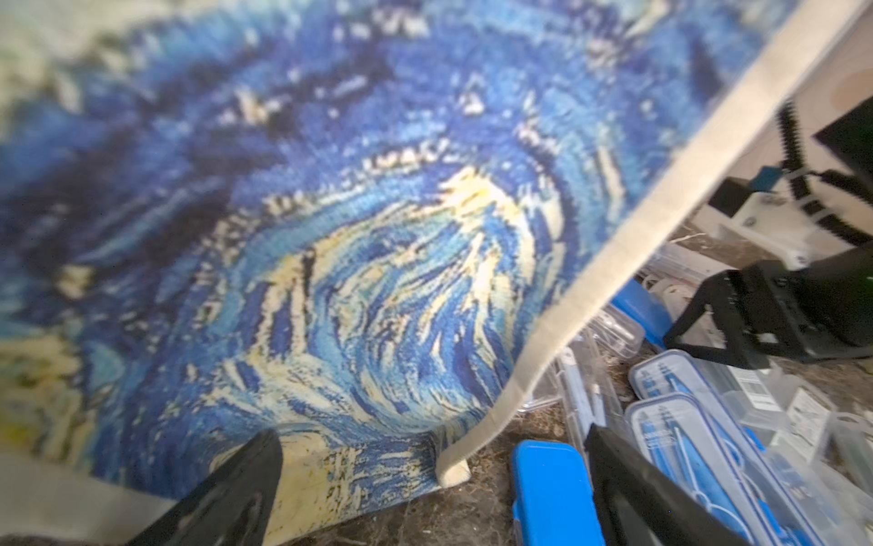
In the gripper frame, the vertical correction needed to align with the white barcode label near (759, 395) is 110 mm down.
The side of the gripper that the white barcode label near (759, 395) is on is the right.
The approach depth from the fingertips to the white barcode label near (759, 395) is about 119 mm.
